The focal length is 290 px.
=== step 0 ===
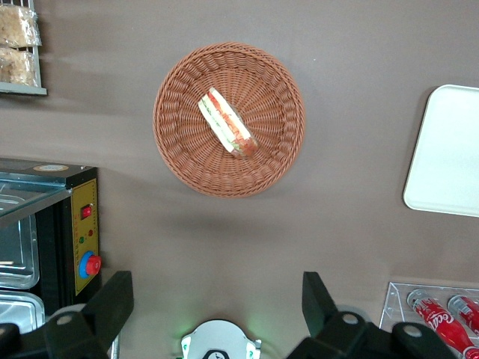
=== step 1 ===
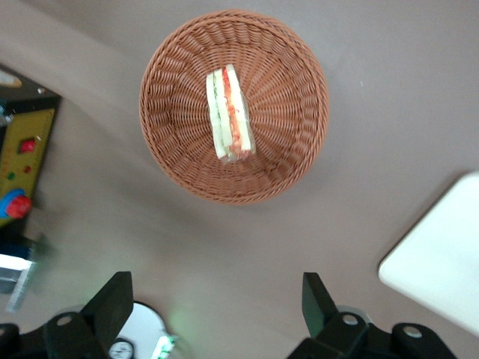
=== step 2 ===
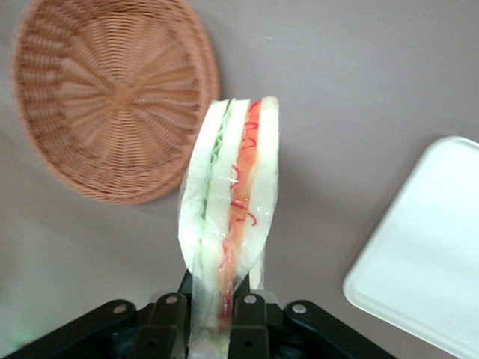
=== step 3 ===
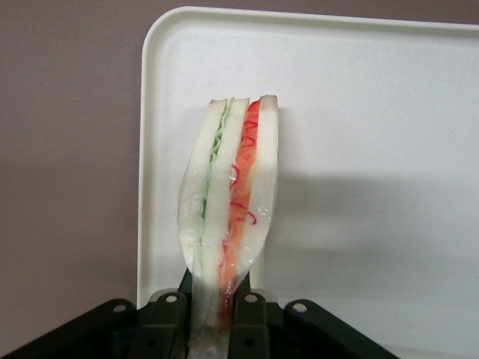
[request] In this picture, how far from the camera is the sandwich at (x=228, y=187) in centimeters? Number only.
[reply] 15.5
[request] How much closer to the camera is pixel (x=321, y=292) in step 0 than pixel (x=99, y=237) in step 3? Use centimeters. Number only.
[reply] 12.4
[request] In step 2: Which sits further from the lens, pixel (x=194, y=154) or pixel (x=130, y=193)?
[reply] pixel (x=130, y=193)
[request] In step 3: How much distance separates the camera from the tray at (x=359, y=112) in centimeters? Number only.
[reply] 21.1
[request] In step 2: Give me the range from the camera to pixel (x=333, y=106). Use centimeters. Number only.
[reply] 37.3
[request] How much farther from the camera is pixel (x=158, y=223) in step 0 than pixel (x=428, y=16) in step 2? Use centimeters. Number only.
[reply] 33.7
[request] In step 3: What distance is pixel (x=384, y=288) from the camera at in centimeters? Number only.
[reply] 23.4
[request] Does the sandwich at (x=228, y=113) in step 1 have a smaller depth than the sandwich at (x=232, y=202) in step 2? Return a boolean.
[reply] false
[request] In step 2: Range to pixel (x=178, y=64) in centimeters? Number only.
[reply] 38.3
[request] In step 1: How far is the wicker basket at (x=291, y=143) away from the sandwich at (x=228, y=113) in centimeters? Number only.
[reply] 14.1
